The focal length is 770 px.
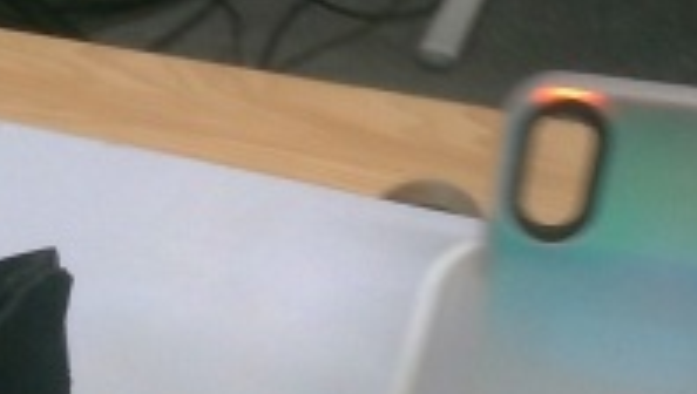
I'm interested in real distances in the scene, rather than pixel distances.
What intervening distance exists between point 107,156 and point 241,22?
4.226 ft

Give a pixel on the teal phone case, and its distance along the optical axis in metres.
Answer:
(642, 339), 0.184 metres

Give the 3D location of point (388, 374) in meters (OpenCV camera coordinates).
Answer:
(0.014, 0.064, 0.272)

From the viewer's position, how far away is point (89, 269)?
311 millimetres

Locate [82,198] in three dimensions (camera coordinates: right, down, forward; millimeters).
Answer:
(-120, 1, 340)

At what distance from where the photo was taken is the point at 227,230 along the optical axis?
32.4cm

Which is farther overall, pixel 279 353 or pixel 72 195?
pixel 72 195

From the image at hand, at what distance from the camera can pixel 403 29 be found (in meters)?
1.556

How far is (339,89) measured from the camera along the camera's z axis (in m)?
0.424

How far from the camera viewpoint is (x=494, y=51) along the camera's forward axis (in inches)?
58.97

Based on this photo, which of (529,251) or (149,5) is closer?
(529,251)

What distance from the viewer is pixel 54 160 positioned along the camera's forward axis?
358 mm

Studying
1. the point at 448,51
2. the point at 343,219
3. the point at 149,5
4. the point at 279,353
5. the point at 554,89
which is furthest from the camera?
the point at 149,5

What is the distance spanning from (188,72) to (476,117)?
0.164 metres

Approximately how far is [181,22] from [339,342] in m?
1.429

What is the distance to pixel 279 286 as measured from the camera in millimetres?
302

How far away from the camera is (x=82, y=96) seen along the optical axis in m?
0.424

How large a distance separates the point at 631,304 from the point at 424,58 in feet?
4.311
